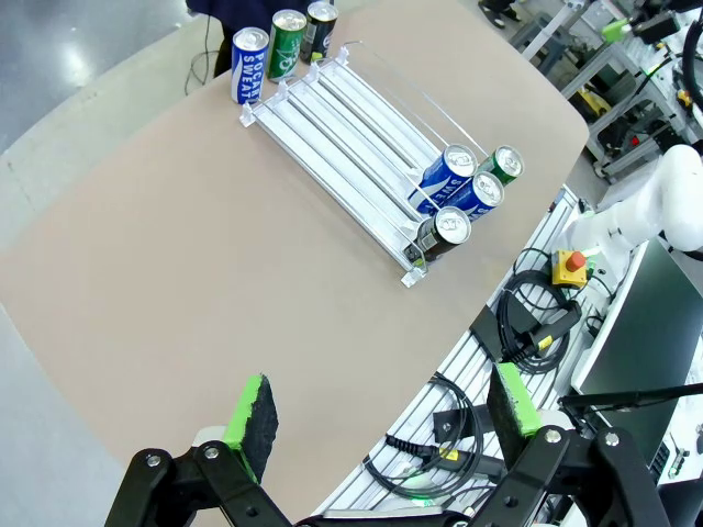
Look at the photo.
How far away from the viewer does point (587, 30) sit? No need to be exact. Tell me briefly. Roughly 229 centimetres.
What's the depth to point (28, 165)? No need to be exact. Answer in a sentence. It's about 127 centimetres away.
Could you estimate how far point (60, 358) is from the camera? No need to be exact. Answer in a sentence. It's about 43 centimetres away.
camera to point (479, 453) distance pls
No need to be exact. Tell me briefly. Maybe 67 centimetres.
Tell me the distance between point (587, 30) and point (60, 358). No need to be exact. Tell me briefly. Just about 349 centimetres.
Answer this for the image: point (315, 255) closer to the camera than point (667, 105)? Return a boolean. true
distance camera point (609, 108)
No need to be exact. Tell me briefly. About 199 centimetres from the camera.
